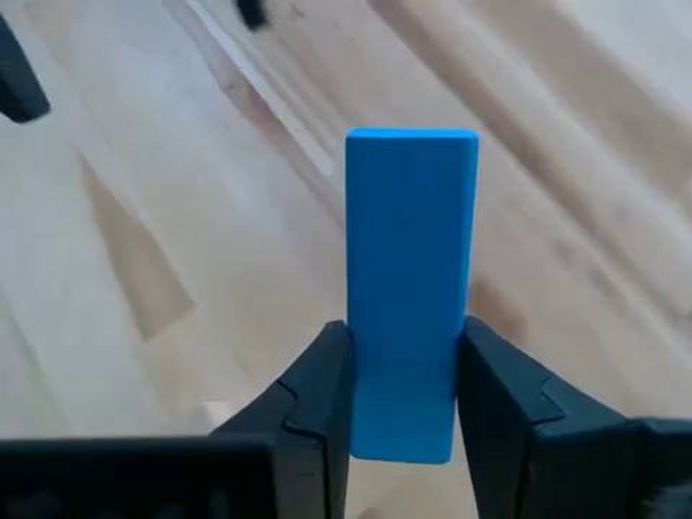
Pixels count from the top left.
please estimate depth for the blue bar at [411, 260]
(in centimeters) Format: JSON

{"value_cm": 9.2}

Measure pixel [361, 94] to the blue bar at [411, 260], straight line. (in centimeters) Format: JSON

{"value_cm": 19.7}

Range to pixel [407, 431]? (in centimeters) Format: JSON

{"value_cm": 10.1}

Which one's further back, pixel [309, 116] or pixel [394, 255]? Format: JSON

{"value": "pixel [309, 116]"}

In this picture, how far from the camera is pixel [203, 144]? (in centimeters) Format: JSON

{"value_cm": 26.5}

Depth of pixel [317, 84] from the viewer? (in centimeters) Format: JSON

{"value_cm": 27.0}

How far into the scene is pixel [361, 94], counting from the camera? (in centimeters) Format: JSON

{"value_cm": 26.5}

